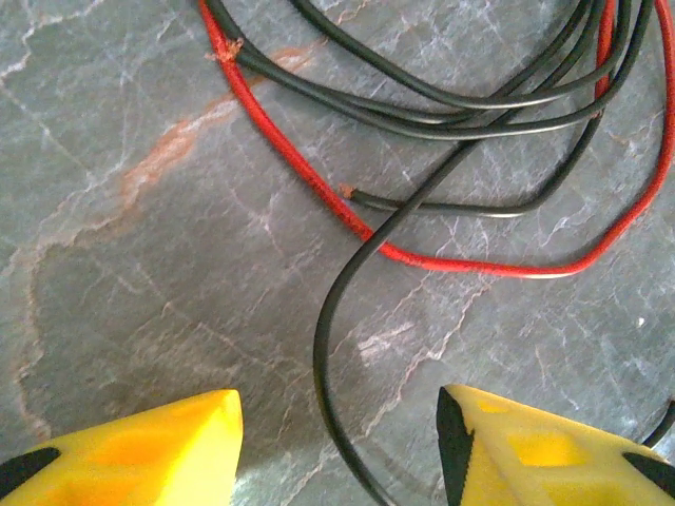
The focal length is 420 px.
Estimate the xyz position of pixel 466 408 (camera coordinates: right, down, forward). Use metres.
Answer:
(0.025, 0.029, 0.078)

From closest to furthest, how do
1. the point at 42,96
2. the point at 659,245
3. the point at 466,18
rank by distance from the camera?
the point at 42,96 → the point at 466,18 → the point at 659,245

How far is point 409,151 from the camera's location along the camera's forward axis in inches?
4.36

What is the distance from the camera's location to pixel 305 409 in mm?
103

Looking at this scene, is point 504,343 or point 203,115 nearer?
point 203,115

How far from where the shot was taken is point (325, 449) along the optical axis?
0.345ft

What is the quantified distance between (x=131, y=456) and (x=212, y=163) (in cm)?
6.0

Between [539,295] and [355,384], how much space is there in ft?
0.222

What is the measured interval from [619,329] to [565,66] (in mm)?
92

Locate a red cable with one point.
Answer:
(304, 168)

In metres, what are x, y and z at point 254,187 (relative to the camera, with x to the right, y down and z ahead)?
(-0.018, -0.015, 0.095)

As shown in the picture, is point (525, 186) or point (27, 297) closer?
point (27, 297)

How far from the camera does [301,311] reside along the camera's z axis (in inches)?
3.97

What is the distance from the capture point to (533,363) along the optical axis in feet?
0.433

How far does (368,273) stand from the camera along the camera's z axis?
10.8cm

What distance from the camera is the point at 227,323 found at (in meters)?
0.094

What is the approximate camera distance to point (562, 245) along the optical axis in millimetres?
134

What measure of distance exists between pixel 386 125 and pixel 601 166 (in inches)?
3.38
